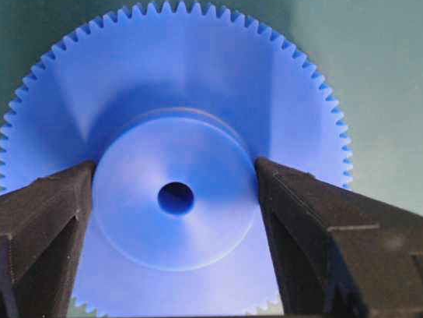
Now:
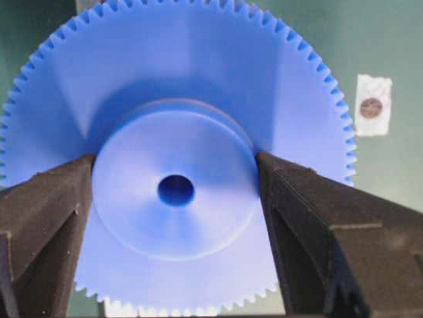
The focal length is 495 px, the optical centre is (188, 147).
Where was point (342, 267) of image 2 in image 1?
on the gripper
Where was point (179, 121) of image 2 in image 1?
moved
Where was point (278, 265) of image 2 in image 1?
moved
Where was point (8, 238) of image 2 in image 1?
on the gripper
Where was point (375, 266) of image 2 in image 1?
on the gripper
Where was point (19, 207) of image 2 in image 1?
on the gripper
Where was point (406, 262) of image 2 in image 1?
on the gripper
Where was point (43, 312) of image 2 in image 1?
on the gripper
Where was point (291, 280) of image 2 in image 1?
on the gripper
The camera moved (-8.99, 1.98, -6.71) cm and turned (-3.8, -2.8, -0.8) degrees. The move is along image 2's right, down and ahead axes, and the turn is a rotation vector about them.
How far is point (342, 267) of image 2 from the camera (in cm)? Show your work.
Match in image 1: it moves with the camera, so can't triangulate
Depth by eye ≈ 8.4 cm
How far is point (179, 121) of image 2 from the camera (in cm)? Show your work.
Match in image 1: it moved, so can't triangulate
Depth by eye ≈ 15.6 cm
